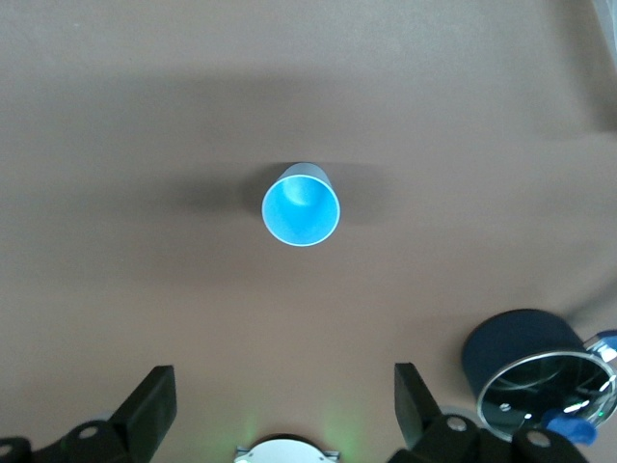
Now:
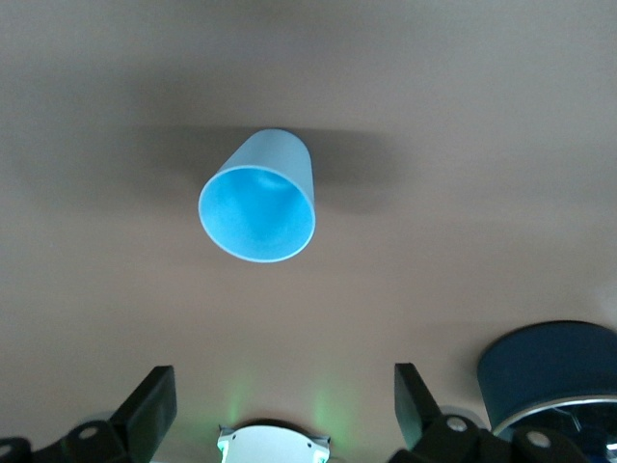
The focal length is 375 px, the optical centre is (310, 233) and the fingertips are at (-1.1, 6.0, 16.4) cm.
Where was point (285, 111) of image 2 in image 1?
[310, 150]
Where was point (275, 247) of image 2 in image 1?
[307, 237]
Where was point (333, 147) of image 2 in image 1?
[343, 175]
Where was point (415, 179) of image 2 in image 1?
[401, 197]
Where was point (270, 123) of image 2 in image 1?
[300, 159]
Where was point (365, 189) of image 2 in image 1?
[365, 205]
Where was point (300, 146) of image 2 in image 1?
[323, 172]
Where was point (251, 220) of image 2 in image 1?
[289, 223]
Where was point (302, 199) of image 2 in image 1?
[331, 200]
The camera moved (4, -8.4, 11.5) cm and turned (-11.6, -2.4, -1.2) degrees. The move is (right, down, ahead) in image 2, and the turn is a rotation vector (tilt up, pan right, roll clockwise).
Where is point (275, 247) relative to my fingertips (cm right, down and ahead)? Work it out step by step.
Match in image 1: (307, 237)
Lens distortion: small
Corrected for the turn = (307, 237) rotated by (11.6, 2.4, 1.2) degrees = (324, 160)
Disparity in y = 160 − 247 = -87 px
Pixels from centre = 160 − 233 = -73 px
Depth = (focal length × move down − pixels from centre × move ahead) / disparity = (375 × (-8.4) − (-73) × 11.5) / (-87) = (-3150 − (-839.5)) / (-87) = -2310.5 / (-87) = 26.6 cm
Right of the camera = (x − centre x) × depth / focal length = (275 − 310) × 26.6 / 375 = -2.5 cm
Down from the camera = (y − centre y) × depth / focal length = (247 − 233) × 26.6 / 375 = 1.0 cm
Offset = (right, down, depth) − fingertips = (-2.5, 1.0, 26.6) − (-1.1, 6.0, 16.4) = (-1.4, -5.0, 10.2) cm
If I closed now, would that point be between the fingertips? no
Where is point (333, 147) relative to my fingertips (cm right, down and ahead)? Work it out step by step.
Match in image 1: (343, 175)
Lens distortion: small
Corrected for the turn = (343, 175) rotated by (11.6, 2.4, 1.2) degrees = (363, 94)
Disparity in y = 94 − 147 = -53 px
Pixels from centre = 94 − 233 = -139 px
Depth = (focal length × move down − pixels from centre × move ahead) / disparity = (375 × (-8.4) − (-139) × 11.5) / (-53) = (-3150 − (-1598.5)) / (-53) = -1551.5 / (-53) = 29.3 cm
Right of the camera = (x − centre x) × depth / focal length = (333 − 310) × 29.3 / 375 = 1.8 cm
Down from the camera = (y − centre y) × depth / focal length = (147 − 233) × 29.3 / 375 = -6.7 cm
Offset = (right, down, depth) − fingertips = (1.8, -6.7, 29.3) − (-1.1, 6.0, 16.4) = (2.9, -12.7, 12.9) cm
If I closed now, would that point be between the fingertips? no
